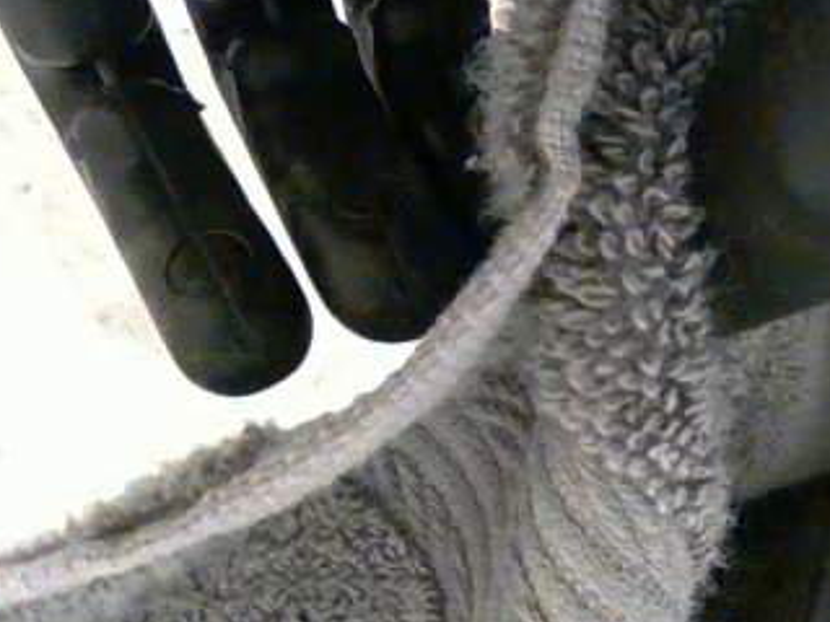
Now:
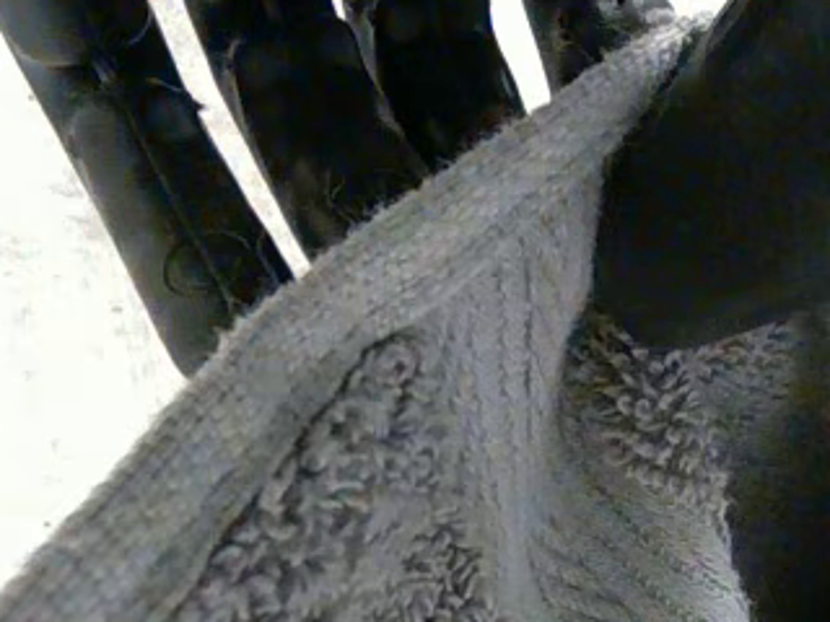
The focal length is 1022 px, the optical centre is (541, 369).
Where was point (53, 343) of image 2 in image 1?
out of view
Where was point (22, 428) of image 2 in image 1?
out of view
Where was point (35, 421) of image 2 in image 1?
out of view
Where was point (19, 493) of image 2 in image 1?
out of view
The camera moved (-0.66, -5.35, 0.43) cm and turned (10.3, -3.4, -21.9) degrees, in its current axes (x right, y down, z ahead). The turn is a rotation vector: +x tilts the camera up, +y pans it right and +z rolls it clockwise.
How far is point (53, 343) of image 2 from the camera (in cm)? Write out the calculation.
Same point in image 1: out of view, so can't triangulate
Depth ≈ 57.6 cm
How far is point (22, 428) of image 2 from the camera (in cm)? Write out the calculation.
Same point in image 1: out of view, so can't triangulate
Depth ≈ 56.8 cm
